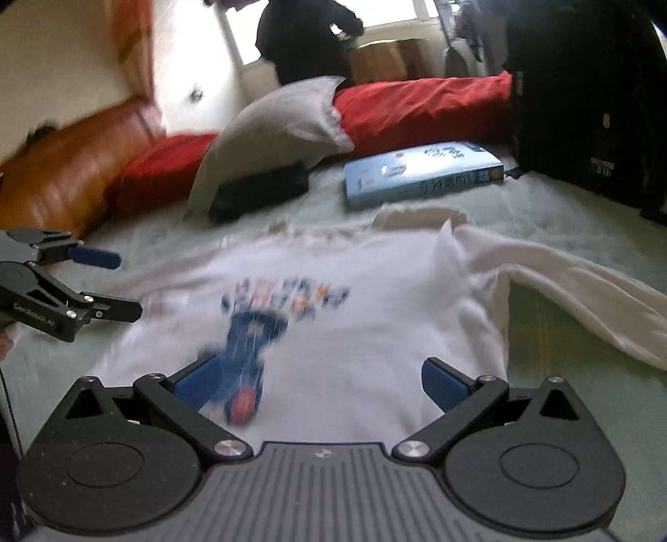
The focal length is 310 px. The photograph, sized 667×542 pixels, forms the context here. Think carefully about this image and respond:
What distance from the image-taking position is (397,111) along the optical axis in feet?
2.150

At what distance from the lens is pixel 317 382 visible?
0.719ft

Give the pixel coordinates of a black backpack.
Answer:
(584, 104)

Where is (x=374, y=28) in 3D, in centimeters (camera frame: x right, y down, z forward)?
(37.6, -187.2, 166.3)

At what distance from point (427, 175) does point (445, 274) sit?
24.2cm

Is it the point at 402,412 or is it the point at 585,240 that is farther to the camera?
the point at 585,240

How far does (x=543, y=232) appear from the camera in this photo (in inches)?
11.27

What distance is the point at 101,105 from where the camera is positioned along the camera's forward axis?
3.658ft

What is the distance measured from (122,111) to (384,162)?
1.528 m

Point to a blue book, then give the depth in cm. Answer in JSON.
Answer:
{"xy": [421, 174], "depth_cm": 45.0}

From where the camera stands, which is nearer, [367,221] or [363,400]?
[363,400]

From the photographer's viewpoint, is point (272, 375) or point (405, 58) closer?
point (272, 375)

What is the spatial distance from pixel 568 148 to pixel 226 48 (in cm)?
275.4

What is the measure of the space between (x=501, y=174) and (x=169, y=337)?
0.523 m

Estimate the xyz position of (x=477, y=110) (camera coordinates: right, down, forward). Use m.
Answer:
(0.336, -0.382, 0.537)

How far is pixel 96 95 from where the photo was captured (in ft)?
3.517

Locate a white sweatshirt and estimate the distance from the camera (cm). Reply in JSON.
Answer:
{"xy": [375, 334], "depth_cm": 23.9}

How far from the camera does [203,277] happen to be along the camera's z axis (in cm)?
40.4

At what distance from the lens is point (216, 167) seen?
0.687 m

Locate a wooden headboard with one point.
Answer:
(62, 174)

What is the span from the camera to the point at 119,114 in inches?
46.87
